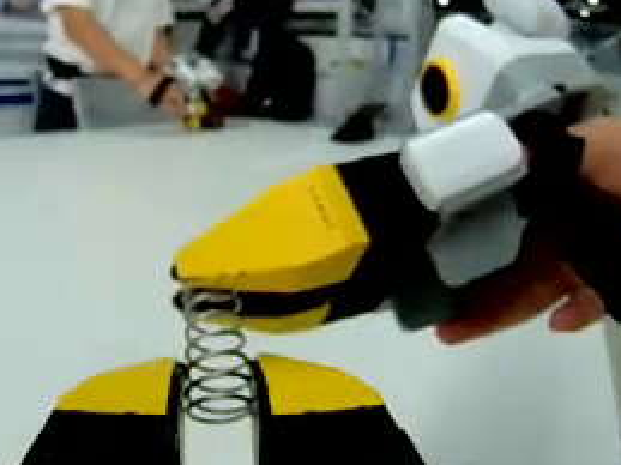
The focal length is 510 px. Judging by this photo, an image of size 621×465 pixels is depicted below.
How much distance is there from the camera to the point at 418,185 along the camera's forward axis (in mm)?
134

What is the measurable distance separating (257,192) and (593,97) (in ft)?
2.163

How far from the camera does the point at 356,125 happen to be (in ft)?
4.793

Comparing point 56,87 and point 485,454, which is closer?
point 485,454

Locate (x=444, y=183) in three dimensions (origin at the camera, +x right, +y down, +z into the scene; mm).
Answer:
(35, -12, 130)

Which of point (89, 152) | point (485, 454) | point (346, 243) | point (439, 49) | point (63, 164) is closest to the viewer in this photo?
point (346, 243)

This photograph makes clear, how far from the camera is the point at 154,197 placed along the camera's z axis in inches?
28.53

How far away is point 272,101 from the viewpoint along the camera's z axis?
2439 millimetres

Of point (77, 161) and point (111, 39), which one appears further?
point (111, 39)

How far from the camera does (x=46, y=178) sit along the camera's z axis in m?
0.754

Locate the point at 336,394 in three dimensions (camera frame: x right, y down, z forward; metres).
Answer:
(0.006, 0.032, 0.098)

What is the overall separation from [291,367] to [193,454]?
0.183 meters

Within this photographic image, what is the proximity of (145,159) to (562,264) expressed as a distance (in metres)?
0.920

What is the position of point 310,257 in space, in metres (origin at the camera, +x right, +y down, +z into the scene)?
(0.000, 0.006, 0.125)

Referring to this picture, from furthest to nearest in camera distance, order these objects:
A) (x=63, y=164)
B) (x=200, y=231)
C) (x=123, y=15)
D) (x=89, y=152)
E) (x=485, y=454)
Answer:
(x=123, y=15) > (x=89, y=152) > (x=63, y=164) > (x=200, y=231) > (x=485, y=454)

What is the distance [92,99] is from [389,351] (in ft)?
4.091

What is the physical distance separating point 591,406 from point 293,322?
264 millimetres

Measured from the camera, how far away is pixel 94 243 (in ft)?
1.713

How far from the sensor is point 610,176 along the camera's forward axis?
167 millimetres

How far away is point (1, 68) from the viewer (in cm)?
202.3

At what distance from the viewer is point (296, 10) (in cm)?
216.4

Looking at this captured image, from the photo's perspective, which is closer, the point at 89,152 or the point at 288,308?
the point at 288,308

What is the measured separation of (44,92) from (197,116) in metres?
0.507
